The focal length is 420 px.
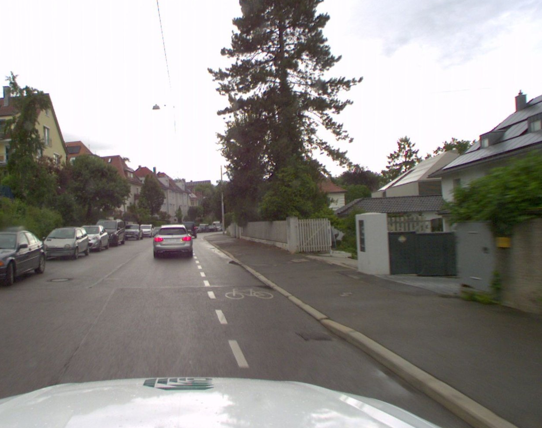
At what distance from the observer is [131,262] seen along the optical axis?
1619 centimetres

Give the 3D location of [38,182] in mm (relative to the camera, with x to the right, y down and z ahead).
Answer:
(-17556, -2382, 28926)

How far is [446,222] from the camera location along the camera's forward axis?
8.18 metres

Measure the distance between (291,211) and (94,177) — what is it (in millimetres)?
26343

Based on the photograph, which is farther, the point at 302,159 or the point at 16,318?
the point at 302,159

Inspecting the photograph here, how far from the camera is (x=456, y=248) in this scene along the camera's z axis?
8.04 metres

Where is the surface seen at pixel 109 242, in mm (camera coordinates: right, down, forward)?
(-10385, 1828, 25415)

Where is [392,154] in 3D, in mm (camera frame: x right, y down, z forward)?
(20365, -10568, 83066)

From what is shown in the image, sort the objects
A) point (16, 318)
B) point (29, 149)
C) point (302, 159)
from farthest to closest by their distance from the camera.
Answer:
point (29, 149) > point (302, 159) > point (16, 318)

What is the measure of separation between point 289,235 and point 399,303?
1115 cm

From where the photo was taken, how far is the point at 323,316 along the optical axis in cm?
696

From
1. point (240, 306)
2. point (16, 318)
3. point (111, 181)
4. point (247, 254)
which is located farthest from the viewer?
point (111, 181)

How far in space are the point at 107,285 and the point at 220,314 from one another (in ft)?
14.5

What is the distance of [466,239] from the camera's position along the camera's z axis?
25.5 ft

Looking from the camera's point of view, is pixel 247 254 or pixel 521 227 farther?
pixel 247 254

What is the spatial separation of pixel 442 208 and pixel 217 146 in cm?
2587

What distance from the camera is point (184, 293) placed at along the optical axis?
9.14 meters

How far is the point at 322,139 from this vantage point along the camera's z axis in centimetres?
2818

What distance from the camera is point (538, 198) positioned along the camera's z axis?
6.82m

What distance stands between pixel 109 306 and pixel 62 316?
988mm

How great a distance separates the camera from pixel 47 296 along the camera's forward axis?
8.32 meters

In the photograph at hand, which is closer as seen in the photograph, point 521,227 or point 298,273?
point 521,227

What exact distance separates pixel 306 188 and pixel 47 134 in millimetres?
37106
